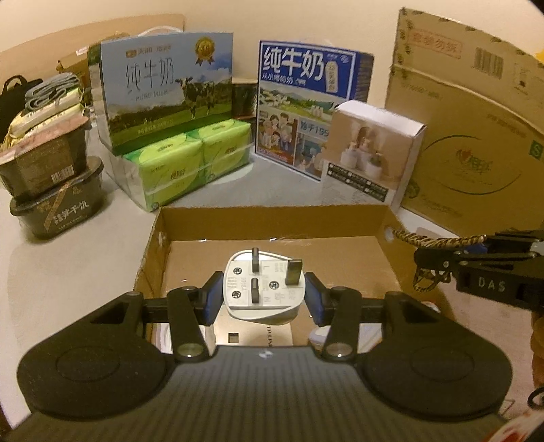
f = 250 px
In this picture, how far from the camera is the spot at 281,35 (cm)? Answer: 103.1
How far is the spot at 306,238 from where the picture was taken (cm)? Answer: 38.4
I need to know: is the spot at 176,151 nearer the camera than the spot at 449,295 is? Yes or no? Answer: no
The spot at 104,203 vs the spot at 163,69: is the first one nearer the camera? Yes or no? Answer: no
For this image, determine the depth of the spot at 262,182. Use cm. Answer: 51.7
